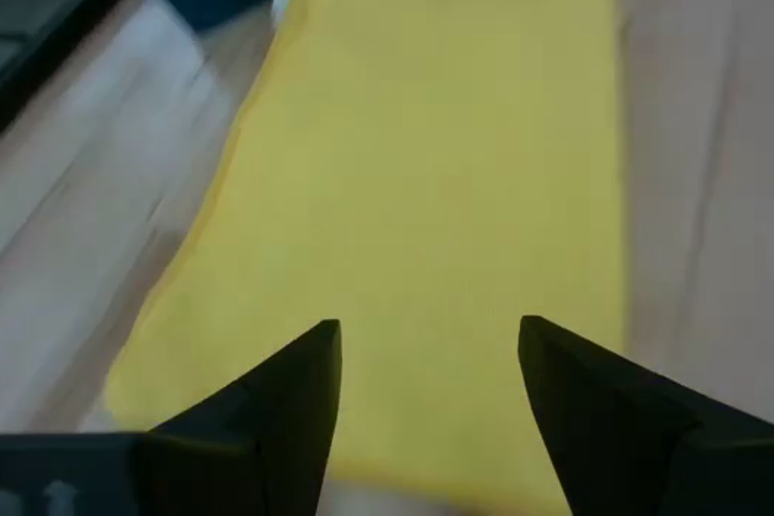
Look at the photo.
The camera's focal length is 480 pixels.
Operator: please estimate depth for the yellow towel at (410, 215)
Answer in a sentence.
Robot: The camera is separated from the yellow towel by 21.7 cm.
